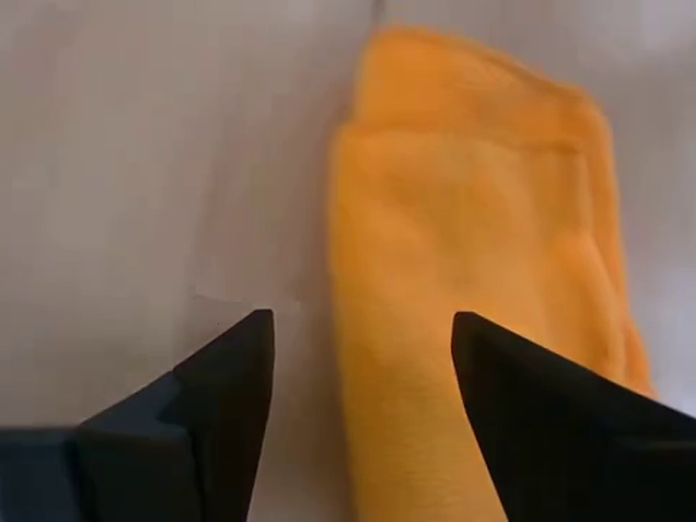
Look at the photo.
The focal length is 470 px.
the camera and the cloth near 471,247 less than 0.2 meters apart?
Yep
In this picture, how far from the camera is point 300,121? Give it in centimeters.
About 15.9 centimeters from the camera.
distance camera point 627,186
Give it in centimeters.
About 22.8 centimeters.
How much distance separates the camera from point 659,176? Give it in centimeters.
I'd estimate 24.1 centimeters.
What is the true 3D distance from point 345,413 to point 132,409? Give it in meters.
Close to 0.091 meters.
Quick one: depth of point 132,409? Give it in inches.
Somewhere near 2.4 inches.
